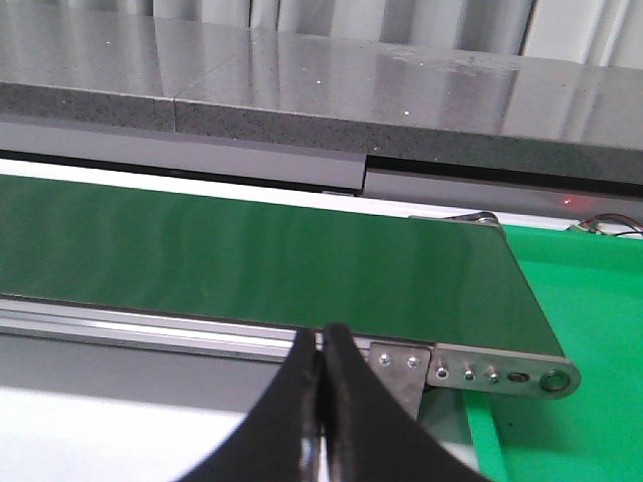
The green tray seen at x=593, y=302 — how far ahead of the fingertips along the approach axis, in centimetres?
29.6
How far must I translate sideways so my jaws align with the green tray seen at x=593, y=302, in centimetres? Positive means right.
+23.9
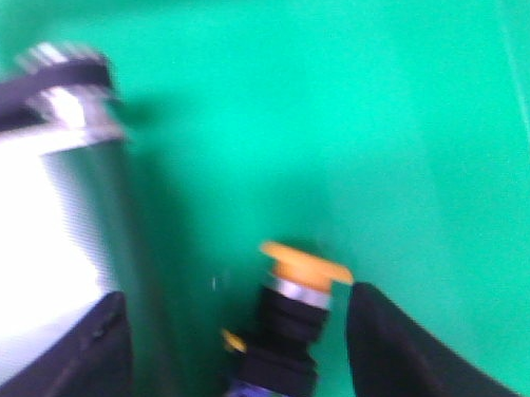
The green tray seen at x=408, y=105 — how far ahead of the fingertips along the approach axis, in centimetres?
15.4
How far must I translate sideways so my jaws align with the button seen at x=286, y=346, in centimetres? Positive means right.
+1.7
